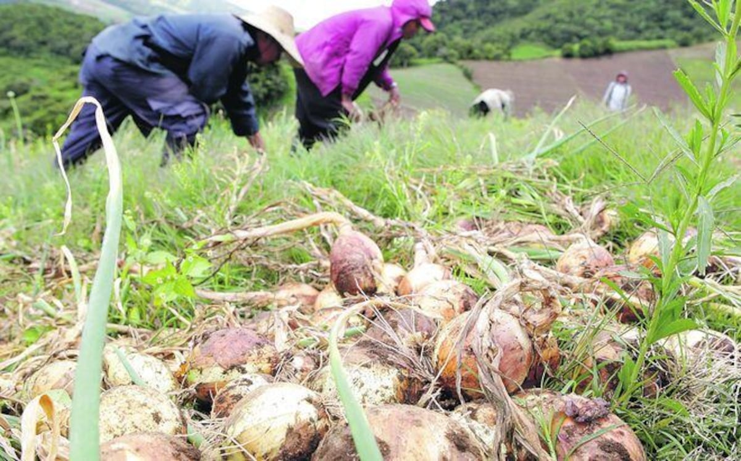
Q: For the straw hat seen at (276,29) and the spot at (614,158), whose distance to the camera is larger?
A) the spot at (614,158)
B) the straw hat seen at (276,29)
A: B
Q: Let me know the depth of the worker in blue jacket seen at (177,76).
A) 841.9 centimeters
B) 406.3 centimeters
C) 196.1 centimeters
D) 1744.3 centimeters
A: B
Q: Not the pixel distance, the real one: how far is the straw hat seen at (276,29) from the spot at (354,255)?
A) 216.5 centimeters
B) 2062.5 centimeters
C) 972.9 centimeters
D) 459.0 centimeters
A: A
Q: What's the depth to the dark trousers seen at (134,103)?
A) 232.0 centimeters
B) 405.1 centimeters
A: B
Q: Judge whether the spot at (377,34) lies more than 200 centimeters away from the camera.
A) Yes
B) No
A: A
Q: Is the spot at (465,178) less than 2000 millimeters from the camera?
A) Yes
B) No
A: B
